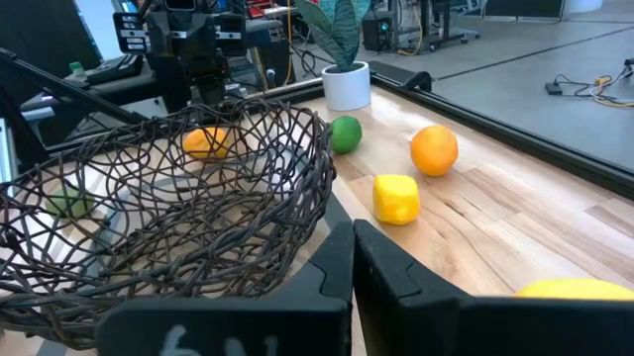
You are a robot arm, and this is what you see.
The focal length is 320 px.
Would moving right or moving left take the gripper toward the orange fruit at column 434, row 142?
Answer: Right
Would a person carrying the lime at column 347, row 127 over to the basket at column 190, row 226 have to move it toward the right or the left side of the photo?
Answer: Left
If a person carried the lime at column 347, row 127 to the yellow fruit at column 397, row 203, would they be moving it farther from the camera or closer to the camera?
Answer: Closer
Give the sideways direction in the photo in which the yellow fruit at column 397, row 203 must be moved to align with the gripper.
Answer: Left
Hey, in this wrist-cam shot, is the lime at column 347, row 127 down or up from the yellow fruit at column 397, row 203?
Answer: Up
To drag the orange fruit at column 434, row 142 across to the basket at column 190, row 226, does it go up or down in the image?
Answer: Down
